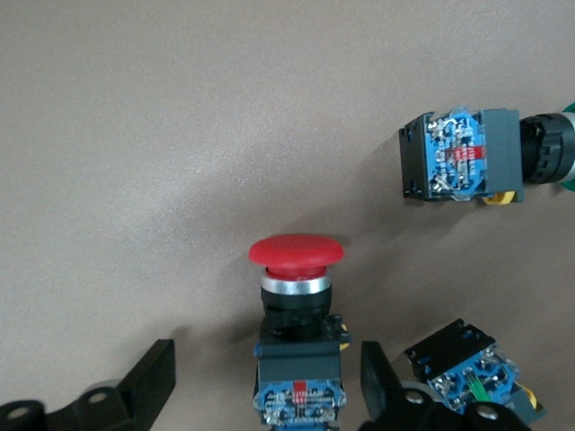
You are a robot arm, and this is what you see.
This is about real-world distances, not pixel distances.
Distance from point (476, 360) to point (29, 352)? Looks like 19.8 cm.
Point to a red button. (297, 268)
